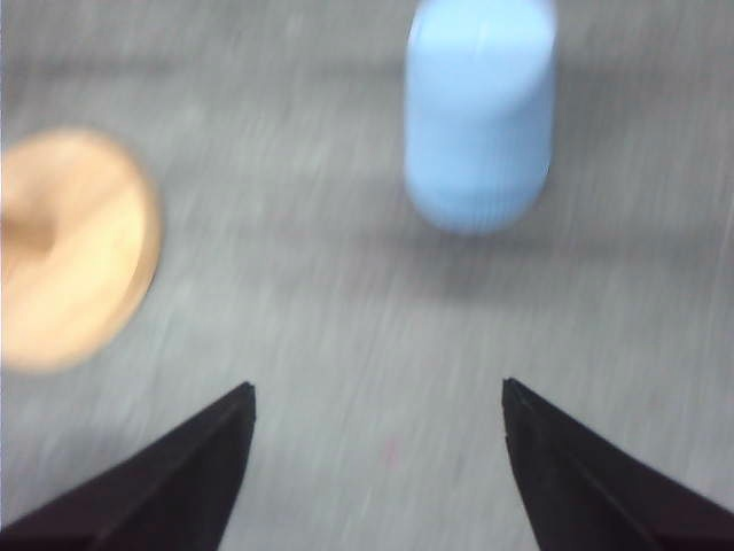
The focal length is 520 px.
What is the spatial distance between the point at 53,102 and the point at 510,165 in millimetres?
323

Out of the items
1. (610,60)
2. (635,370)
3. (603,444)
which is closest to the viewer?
(603,444)

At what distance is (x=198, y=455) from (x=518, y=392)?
69 millimetres

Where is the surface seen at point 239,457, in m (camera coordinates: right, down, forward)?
(-0.030, 0.039, 0.111)

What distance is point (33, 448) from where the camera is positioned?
31.9 cm

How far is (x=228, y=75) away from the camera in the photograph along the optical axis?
0.346 metres

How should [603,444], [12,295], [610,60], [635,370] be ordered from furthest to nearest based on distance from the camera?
[12,295] → [610,60] → [635,370] → [603,444]

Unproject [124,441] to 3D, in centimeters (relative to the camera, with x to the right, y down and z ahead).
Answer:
(-15.0, 10.0, 31.0)

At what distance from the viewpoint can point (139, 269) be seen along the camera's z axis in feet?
1.047

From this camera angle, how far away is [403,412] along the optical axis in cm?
28.7

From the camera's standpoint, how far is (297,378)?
0.300 metres

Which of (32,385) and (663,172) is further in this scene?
(32,385)

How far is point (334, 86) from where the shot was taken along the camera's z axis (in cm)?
33.1

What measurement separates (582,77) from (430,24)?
0.140 m

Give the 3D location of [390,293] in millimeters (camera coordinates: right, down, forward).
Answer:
(8, 11, 300)

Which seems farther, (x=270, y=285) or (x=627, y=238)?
(x=270, y=285)

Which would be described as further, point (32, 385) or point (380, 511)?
point (32, 385)

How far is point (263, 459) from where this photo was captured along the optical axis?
295mm

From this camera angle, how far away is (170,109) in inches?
13.73

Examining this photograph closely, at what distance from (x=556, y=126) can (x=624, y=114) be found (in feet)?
0.122

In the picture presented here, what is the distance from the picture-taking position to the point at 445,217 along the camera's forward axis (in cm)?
29.6

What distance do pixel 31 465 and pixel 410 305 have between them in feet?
0.824

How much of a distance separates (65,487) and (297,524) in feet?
0.477
